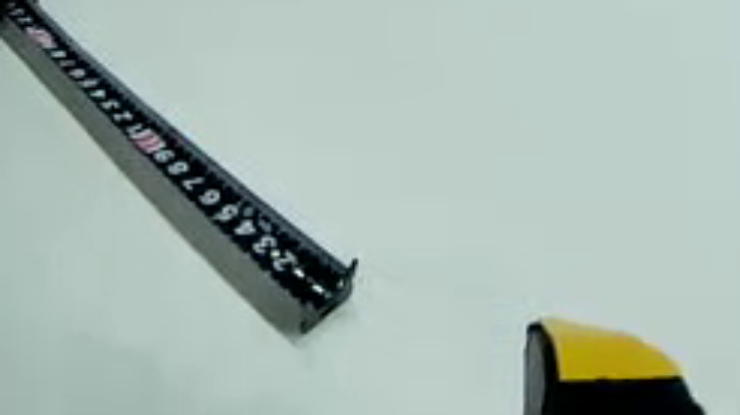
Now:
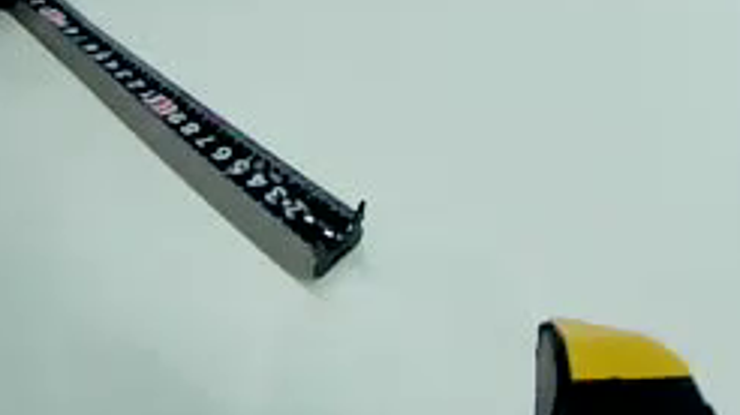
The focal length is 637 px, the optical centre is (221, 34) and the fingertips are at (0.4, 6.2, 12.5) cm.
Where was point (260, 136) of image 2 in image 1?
[249, 182]
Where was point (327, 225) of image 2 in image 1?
[316, 280]
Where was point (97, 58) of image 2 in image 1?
[84, 86]
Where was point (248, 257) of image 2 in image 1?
[234, 306]
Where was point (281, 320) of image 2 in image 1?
[268, 362]
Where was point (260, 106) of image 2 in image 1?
[251, 146]
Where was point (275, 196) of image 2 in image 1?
[263, 247]
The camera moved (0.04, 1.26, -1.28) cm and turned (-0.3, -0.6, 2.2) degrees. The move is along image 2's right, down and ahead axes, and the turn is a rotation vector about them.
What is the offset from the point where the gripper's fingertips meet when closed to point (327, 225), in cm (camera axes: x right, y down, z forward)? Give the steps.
Match in image 1: (316, 280)
Lens distortion: too large to triangulate
Estimated depth ≈ 21.1 cm
Right of the camera ≈ 3.7 cm
Down from the camera ≈ 6.6 cm
Offset = (right, down, depth) − fingertips = (3.7, 6.6, 21.1) − (0.4, 6.2, 12.5) = (3.3, 0.4, 8.6) cm
Between the fingers? no
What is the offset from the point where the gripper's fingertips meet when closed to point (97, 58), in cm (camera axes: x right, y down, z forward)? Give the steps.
Match in image 1: (84, 86)
Lens distortion: small
With the camera's turn undone = (84, 86) rotated by (0.3, 0.6, -2.2) degrees = (93, 88)
Parallax in y = 88 − 58 = 30 px
Pixels from centre = 88 − 34 = 54 px
Depth = (focal length × move down − pixels from centre × move ahead) / parallax = (637 × 1.26 − 54 × (-1.28)) / 30 = (802.62 − (-69.12)) / 30 = 871.74 / 30 = 29.1 cm
Right of the camera = (x − centre x) × depth / focal length = (97 − 221) × 29.1 / 637 = -5.7 cm
Down from the camera = (y − centre y) × depth / focal length = (58 − 34) × 29.1 / 637 = 1.1 cm
Offset = (right, down, depth) − fingertips = (-5.7, 1.1, 29.1) − (0.4, 6.2, 12.5) = (-6.1, -5.1, 16.6) cm
Between the fingers? no
